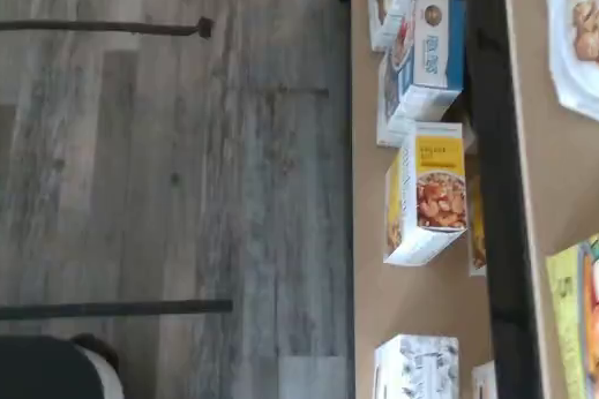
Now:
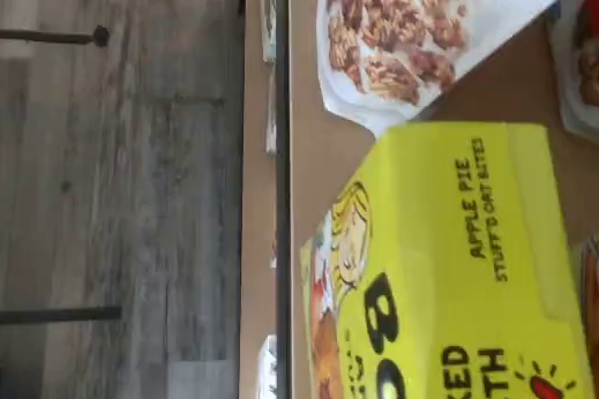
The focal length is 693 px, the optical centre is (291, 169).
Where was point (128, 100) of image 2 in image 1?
[233, 91]
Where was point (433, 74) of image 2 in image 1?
out of view
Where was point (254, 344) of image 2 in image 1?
[369, 341]
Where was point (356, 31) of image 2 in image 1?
out of view
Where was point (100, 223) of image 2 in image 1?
[209, 215]
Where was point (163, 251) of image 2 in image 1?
[271, 244]
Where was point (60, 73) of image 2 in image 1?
[166, 65]
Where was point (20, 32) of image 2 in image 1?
[126, 24]
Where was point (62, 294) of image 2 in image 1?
[174, 286]
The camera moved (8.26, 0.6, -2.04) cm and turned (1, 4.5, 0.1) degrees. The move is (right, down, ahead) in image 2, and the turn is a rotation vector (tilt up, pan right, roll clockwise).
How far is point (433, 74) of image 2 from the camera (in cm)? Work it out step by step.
Match in image 1: out of view, so can't triangulate
Depth: about 29.1 cm
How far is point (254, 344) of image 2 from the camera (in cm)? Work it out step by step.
Match in image 1: (369, 341)
Lens distortion: small
Without the rotation = (369, 341) rotated by (-1, -4.5, -0.1) degrees = (315, 353)
Disparity in x = 315 - 254 = 61 px
Pixels from centre = 315 - 291 = 24 px
Depth = (focal length * move right - pixels from centre * move ahead) / disparity = (693 * 8.26 - 24 * (-2.04)) / 61 = (5724.18 - (-48.96)) / 61 = 5773.14 / 61 = 94.6 cm
